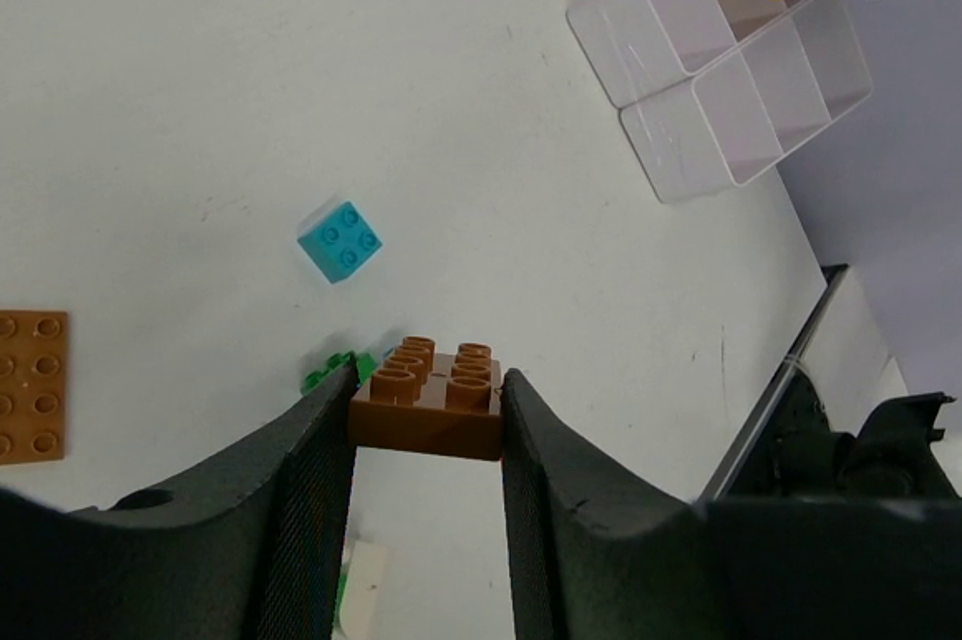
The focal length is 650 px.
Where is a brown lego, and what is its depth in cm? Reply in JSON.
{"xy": [22, 345], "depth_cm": 26.8}
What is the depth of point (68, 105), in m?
0.297
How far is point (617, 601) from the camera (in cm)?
5.1
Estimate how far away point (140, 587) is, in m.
0.051
